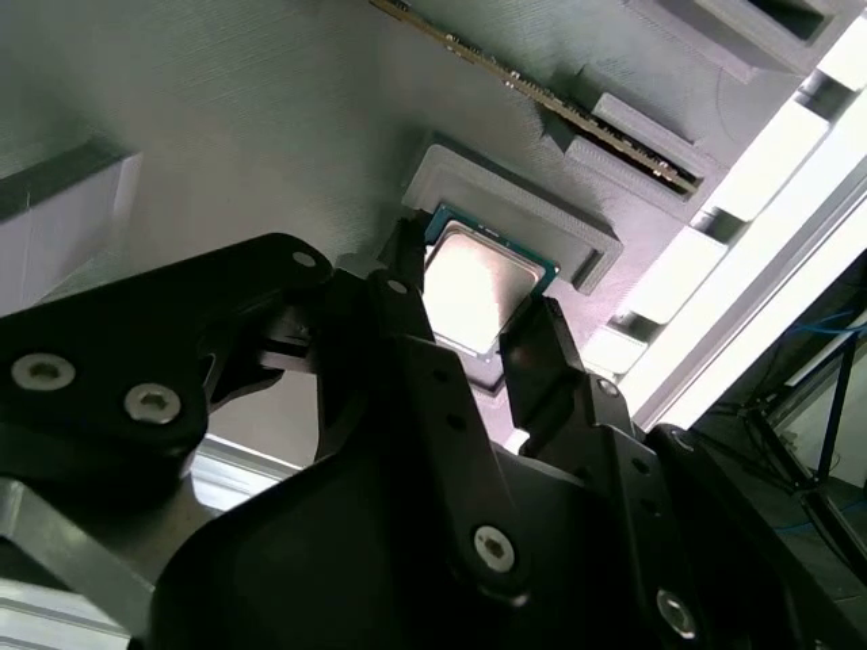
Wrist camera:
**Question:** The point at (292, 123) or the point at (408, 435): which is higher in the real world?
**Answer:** the point at (408, 435)

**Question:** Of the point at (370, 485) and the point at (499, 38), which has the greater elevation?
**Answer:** the point at (370, 485)

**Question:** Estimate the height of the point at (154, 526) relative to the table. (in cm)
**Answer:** 10.4 cm

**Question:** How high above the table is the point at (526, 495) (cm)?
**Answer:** 8.8 cm

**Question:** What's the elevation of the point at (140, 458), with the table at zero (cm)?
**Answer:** 10.1 cm

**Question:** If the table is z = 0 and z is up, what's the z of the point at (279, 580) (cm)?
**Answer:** 11.1 cm

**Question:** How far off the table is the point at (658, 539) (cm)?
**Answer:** 9.4 cm

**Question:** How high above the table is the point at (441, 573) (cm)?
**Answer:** 10.7 cm

